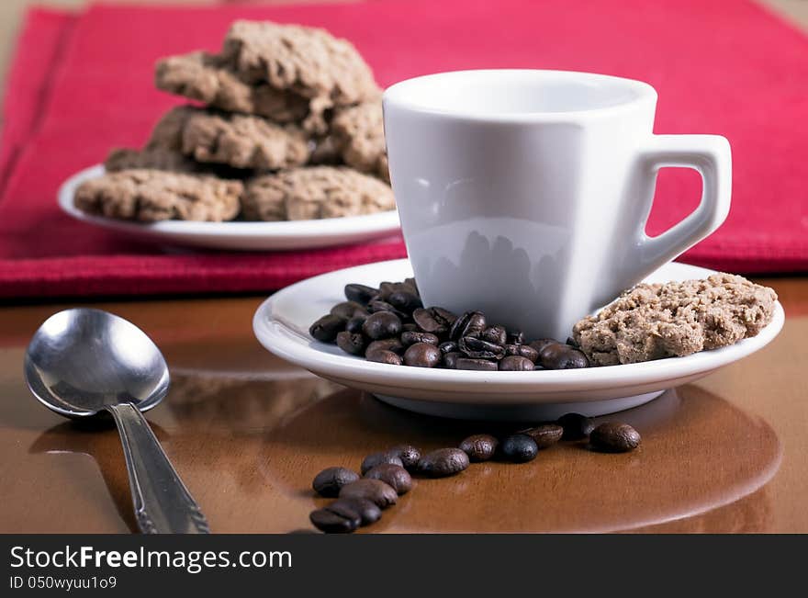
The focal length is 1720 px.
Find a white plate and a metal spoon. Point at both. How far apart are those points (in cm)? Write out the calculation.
White plate: pixel (476, 385), depth ~ 37.3 cm
Metal spoon: pixel (120, 389), depth ~ 41.6 cm
Gap in the image plane ~ 8.4 cm
Depth gap = 41.6 - 37.3 = 4.3 cm
Total distance = sqrt(gap in the image plane**2 + depth gap**2) = sqrt(8.4**2 + 4.3**2) = 9.4 cm
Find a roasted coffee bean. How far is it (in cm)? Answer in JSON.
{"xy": [370, 491], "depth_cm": 35.9}
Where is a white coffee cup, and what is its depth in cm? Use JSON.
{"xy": [538, 191], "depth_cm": 40.3}
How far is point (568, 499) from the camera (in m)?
0.363
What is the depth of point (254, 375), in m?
0.450
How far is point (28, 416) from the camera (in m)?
0.421
